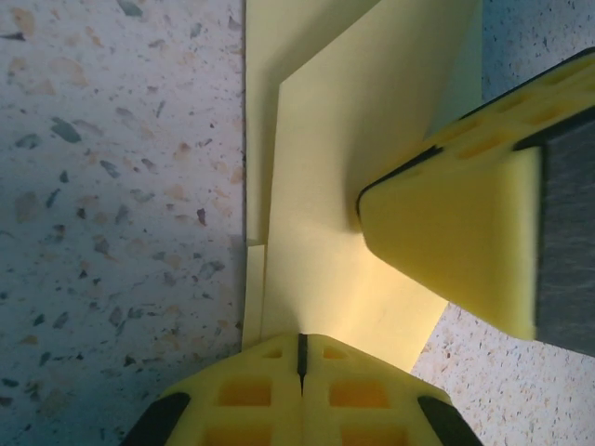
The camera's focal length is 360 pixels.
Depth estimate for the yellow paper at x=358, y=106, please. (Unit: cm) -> 9.6 centimetres
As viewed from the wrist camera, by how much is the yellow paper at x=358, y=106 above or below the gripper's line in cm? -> Up by 5.7 centimetres
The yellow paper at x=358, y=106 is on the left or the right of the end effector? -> Right
